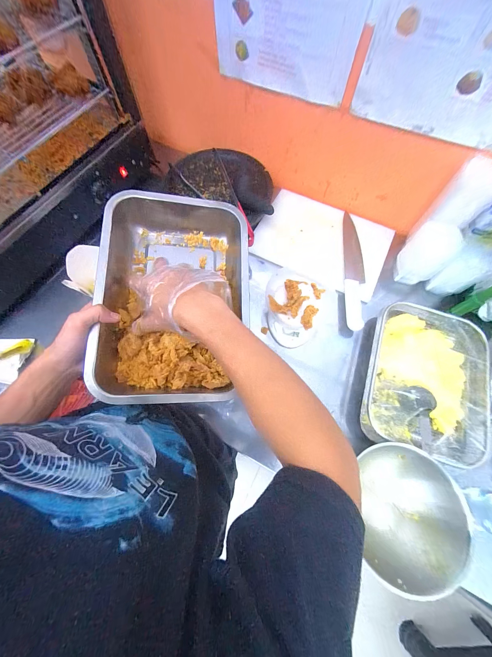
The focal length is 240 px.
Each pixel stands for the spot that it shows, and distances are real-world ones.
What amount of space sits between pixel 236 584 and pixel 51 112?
95.5 cm

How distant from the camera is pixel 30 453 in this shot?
0.183 m

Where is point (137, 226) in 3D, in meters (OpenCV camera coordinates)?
(-0.184, -0.172, 0.402)

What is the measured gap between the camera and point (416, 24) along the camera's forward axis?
15.72 inches

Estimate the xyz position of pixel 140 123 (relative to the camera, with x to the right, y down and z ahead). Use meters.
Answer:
(-0.281, -0.545, 0.634)

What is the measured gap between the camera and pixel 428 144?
512mm

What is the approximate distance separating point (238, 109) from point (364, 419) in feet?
2.748

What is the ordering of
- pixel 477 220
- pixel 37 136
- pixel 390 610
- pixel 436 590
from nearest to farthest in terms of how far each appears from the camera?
pixel 436 590 < pixel 477 220 < pixel 37 136 < pixel 390 610

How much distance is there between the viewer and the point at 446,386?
500 millimetres

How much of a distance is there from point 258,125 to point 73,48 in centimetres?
44.3

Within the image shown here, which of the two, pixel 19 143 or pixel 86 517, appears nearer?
pixel 86 517

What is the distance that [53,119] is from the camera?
58.9 cm

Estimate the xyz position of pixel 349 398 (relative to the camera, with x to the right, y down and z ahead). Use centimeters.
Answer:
(22.7, 15.4, 52.2)

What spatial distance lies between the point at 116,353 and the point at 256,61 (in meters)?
0.709

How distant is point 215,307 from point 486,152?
641 mm

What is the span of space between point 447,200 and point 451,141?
0.114m

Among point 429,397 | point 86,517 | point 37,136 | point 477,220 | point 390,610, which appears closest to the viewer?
point 86,517

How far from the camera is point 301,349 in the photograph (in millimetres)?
549

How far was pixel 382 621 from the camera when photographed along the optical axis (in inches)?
43.09

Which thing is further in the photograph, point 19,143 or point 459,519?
point 19,143

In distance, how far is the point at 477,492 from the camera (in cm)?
39.9

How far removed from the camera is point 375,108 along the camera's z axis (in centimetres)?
50.8

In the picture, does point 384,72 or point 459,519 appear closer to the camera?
point 459,519
